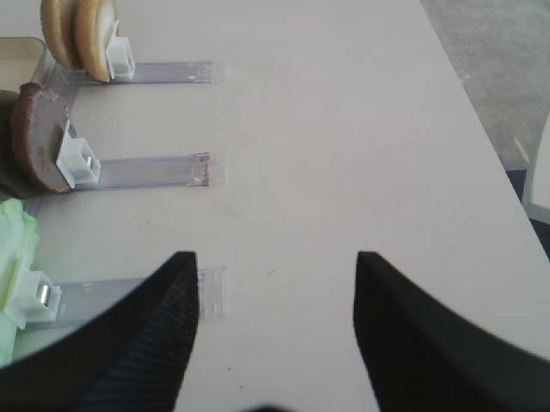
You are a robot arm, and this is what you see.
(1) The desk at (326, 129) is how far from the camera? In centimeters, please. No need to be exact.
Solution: 41 cm
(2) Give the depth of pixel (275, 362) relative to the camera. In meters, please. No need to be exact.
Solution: 0.27 m
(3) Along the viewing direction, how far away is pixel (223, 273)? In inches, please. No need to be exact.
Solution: 12 in
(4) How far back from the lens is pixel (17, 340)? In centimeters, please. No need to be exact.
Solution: 27 cm
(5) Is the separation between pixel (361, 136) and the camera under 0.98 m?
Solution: yes
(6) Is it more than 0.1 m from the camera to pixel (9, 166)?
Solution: yes
